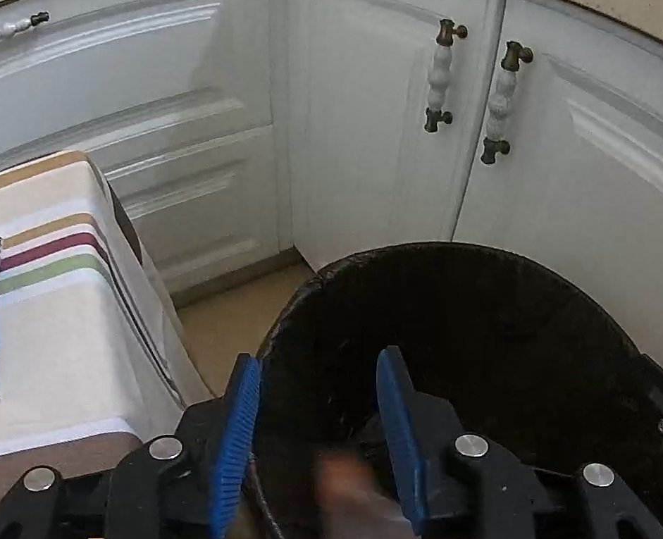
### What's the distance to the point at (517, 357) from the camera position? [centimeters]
Approximately 33.3 cm

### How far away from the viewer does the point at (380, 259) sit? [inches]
Approximately 12.0 in

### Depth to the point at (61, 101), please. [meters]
Approximately 0.504 m

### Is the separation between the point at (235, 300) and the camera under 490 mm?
No

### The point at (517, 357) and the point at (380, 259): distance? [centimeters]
Approximately 14.8 cm

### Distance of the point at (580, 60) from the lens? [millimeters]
Approximately 269 mm

